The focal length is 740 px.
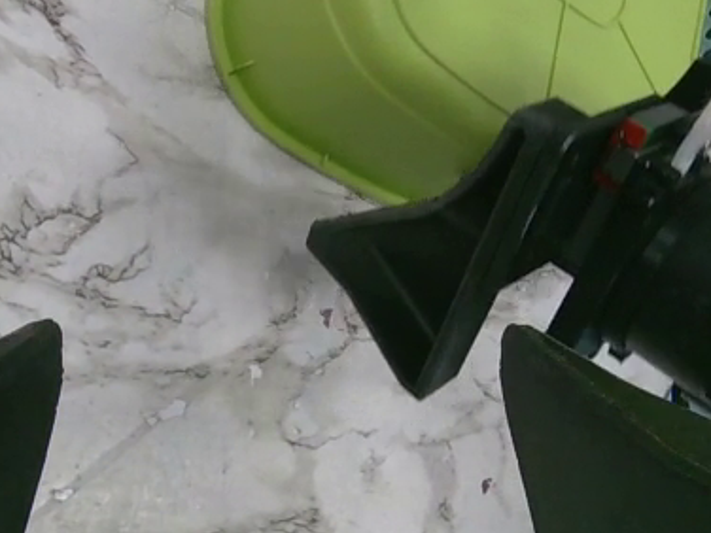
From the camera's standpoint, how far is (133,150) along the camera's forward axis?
29.8 cm

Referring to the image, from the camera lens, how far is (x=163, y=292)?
0.308m

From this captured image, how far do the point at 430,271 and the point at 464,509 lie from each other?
0.230 metres

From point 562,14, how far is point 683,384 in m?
0.190

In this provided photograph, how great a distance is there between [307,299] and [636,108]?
184mm

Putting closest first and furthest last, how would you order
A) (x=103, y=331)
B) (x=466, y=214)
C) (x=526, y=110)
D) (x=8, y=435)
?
(x=8, y=435)
(x=526, y=110)
(x=466, y=214)
(x=103, y=331)

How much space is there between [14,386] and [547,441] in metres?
0.089

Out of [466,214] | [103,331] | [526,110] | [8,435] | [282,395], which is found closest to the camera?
[8,435]

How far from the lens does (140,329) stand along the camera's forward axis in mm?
303

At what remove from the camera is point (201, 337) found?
320mm

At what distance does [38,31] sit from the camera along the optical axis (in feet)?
0.898

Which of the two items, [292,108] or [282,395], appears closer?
[292,108]

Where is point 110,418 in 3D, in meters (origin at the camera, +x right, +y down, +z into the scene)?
(-0.099, 0.062, 0.296)

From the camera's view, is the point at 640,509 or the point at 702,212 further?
the point at 702,212

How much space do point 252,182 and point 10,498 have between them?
0.739 ft

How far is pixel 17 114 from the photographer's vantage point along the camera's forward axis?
0.270m

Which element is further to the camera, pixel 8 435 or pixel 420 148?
pixel 420 148

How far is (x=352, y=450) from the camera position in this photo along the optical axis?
0.373m

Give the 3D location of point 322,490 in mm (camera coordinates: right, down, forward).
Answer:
(-16, 109, 362)

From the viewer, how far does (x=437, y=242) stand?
0.234m

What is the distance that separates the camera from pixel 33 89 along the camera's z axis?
273 millimetres

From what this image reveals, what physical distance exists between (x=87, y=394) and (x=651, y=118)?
22.5 cm

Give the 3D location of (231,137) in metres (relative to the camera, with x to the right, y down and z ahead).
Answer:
(-0.055, -0.058, 0.326)
